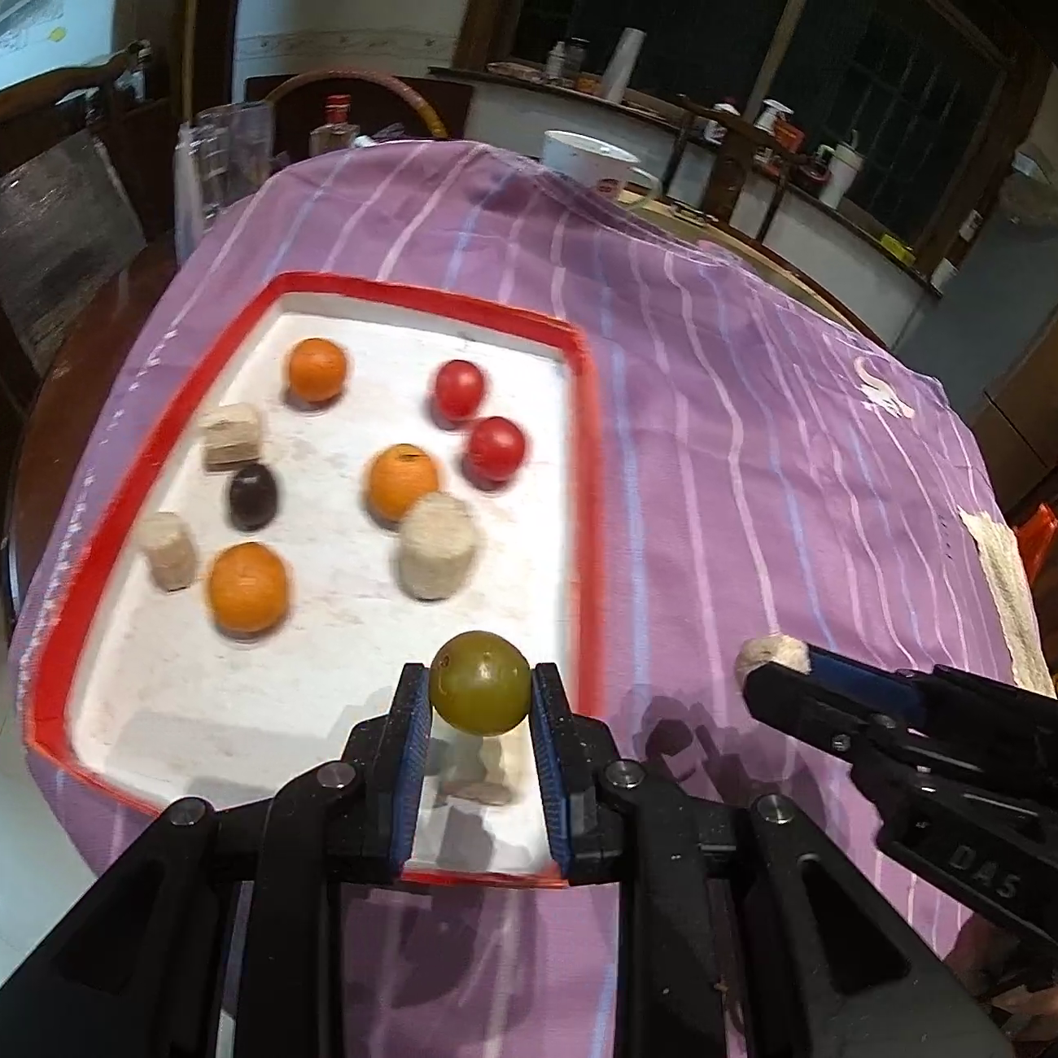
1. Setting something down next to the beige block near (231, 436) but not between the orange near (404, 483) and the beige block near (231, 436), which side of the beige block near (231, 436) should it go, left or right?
left
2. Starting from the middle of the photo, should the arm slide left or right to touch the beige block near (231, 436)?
left
